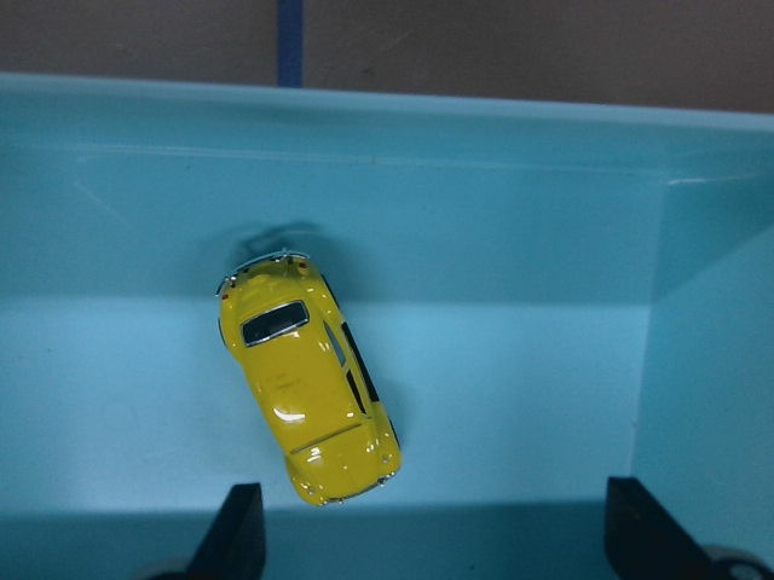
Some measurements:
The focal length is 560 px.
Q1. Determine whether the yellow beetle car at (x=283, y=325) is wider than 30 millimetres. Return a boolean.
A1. True

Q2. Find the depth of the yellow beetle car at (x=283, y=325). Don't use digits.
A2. One hundred ninety-nine millimetres

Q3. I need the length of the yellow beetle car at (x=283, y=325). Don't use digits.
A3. One hundred millimetres

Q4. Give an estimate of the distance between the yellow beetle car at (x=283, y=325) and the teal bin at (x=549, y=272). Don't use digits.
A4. One hundred fifteen millimetres

